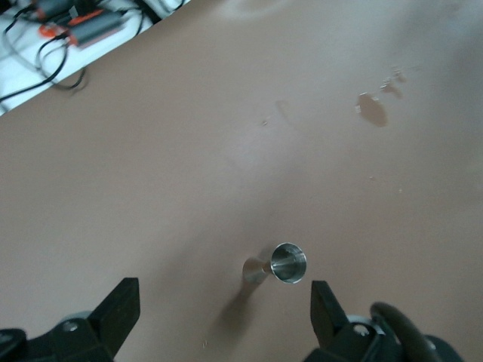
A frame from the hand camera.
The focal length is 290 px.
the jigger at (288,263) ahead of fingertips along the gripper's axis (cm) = 20.1
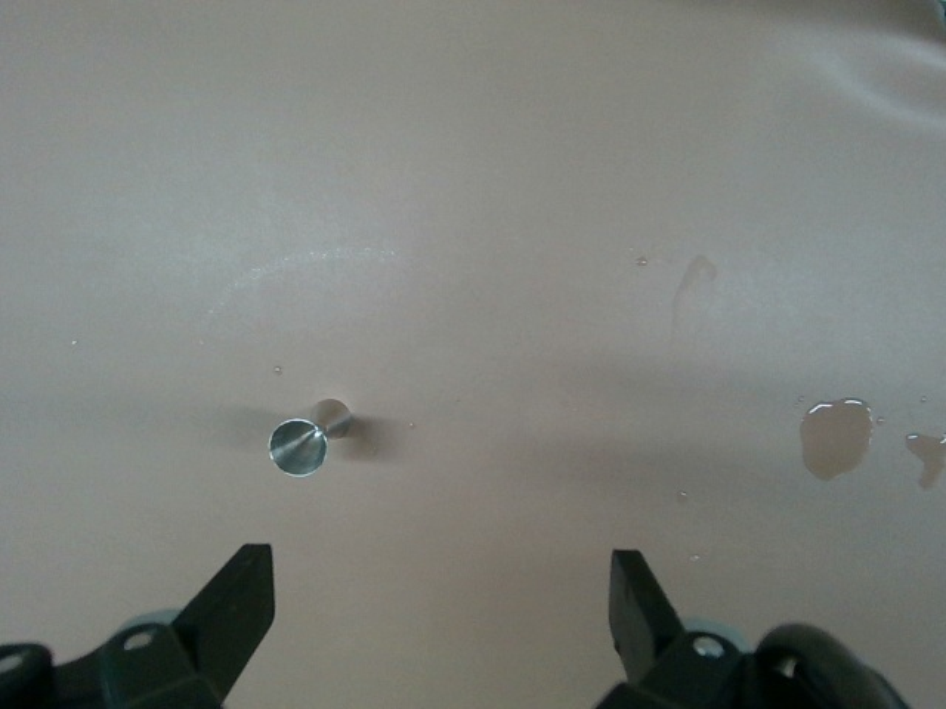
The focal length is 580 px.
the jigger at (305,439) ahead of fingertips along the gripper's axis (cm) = 30.8
